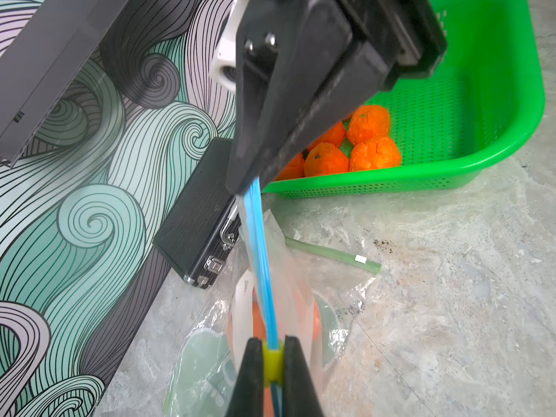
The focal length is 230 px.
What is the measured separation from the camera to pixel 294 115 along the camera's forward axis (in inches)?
3.66

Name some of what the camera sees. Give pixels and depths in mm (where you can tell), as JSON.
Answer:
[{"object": "blue zip track", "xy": [259, 260]}, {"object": "clear zip-top plastic bag", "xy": [305, 267]}, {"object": "black ridged case", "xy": [201, 223], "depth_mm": 476}, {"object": "grey marbled tabletop", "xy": [482, 289], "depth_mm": 253}]

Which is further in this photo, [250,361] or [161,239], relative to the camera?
[161,239]

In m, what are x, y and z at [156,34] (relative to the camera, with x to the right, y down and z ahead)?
(-0.251, -0.335, 0.477)

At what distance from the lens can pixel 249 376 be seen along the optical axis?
2.67 inches

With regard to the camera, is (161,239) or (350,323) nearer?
(350,323)

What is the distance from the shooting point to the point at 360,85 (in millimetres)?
91

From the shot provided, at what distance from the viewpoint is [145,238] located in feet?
1.828

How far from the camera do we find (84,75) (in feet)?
1.366

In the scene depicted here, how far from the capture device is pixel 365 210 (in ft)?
1.181

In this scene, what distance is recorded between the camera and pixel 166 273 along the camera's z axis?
613 millimetres

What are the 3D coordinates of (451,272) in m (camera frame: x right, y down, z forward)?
(0.199, 0.069, 0.273)

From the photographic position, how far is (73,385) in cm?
51.8

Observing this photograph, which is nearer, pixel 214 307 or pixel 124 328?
pixel 214 307

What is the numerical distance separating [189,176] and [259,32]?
0.546 m

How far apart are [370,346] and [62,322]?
608mm

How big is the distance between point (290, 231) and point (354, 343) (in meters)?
0.188

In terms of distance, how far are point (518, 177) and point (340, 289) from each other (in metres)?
0.240
